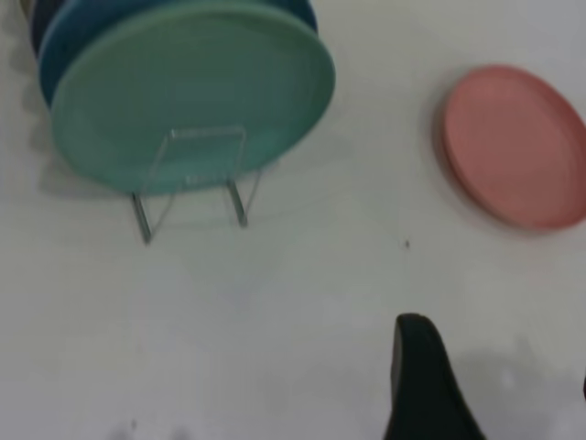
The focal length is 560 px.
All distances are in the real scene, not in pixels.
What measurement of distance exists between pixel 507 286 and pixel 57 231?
0.422 m

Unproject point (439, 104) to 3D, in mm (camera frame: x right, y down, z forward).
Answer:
(157, -136, 628)

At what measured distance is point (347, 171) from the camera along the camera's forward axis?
21.79 inches

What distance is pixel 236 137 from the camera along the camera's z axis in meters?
0.453

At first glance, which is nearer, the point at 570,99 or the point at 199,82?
the point at 199,82

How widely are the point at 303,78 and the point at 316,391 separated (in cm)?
25.0

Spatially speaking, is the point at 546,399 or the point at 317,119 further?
the point at 546,399

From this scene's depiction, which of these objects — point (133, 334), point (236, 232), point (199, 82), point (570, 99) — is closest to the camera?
point (199, 82)

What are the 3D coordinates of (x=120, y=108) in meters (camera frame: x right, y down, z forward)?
(-0.121, -0.080, 0.382)

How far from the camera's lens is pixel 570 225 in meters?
0.603

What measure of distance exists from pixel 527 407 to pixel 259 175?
329 millimetres

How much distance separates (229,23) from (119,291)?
22.2 cm

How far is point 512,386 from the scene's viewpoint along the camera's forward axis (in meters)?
0.528

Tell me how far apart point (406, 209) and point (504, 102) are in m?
0.199

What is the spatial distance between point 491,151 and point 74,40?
0.441 meters

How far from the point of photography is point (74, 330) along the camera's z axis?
41.8 centimetres

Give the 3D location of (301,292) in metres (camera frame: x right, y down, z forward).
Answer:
(0.002, 0.058, 0.490)

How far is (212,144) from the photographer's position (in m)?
0.455

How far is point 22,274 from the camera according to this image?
0.419 meters

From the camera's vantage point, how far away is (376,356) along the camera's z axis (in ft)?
1.615

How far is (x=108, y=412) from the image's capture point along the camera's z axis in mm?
406

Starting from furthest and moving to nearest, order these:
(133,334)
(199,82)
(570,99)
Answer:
1. (570,99)
2. (133,334)
3. (199,82)
